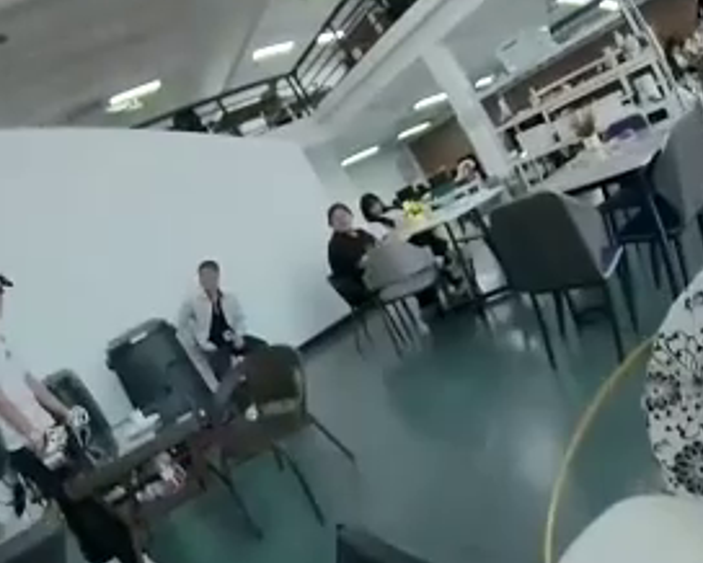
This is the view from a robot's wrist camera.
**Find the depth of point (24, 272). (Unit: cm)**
About 229.4cm

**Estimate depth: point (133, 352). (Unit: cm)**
About 235.5cm

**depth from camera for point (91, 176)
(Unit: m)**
About 2.762m

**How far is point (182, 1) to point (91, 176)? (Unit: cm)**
About 402.4cm

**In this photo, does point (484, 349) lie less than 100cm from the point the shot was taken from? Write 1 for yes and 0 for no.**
0

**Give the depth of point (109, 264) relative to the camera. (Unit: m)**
About 2.704m

